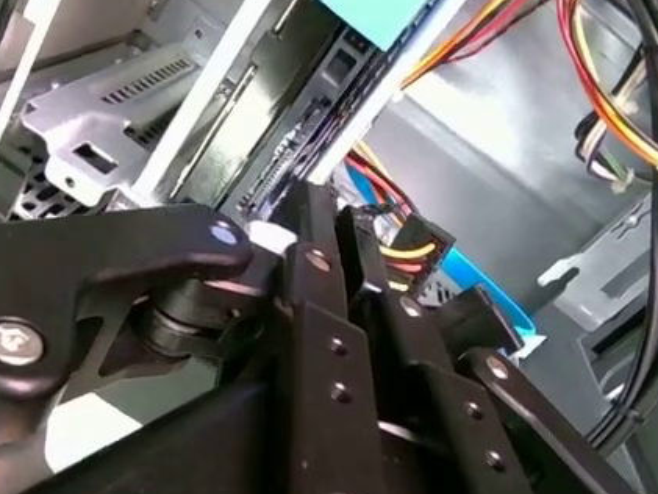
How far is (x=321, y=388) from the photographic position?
83 mm

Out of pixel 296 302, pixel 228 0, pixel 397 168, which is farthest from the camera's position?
pixel 397 168

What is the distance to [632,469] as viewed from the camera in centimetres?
22.3

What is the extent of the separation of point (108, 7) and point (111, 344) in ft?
0.584

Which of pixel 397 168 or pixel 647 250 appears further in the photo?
pixel 397 168

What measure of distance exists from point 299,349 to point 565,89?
0.853 ft

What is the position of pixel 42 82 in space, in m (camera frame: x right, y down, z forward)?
(-0.093, -0.054, 0.198)

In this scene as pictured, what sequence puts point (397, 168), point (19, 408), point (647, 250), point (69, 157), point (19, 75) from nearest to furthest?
point (19, 408), point (19, 75), point (69, 157), point (647, 250), point (397, 168)

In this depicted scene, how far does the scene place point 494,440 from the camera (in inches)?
3.61

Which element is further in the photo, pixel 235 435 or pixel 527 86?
pixel 527 86

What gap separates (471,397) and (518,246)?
25.1 cm

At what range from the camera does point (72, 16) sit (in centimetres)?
20.4

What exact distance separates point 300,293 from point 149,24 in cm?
24.5

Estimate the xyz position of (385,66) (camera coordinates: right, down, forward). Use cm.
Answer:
(1.4, -4.6, 16.1)

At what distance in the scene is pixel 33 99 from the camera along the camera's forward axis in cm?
18.0

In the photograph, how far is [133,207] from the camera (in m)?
0.176

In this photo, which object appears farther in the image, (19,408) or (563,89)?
(563,89)

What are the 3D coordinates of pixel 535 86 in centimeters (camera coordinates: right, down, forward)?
(9.7, -7.5, 30.5)

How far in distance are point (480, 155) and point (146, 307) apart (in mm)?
244

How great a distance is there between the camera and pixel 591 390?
25.8cm

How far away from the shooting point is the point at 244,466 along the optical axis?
7.3 cm

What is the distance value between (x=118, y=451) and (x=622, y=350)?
0.314 metres

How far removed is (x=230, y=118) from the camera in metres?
0.165
